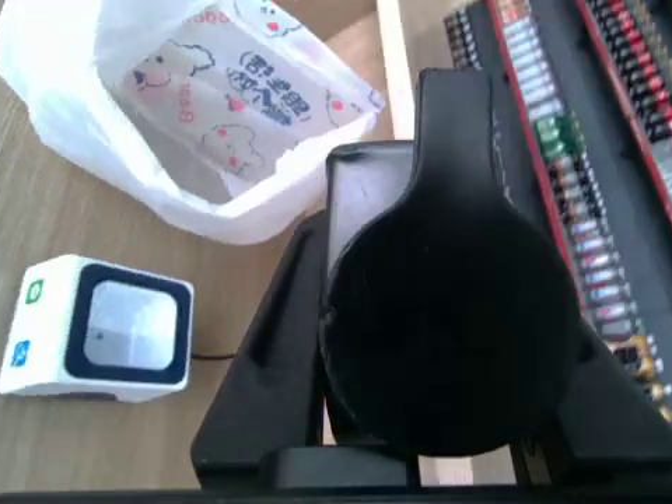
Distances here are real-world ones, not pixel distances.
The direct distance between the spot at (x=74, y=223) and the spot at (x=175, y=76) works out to 189 millimetres.
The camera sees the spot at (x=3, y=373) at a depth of 317 millimetres.
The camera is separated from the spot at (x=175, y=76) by 484 millimetres.
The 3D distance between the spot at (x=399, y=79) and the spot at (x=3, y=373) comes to 404 millimetres.
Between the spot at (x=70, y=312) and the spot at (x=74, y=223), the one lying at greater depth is the spot at (x=74, y=223).
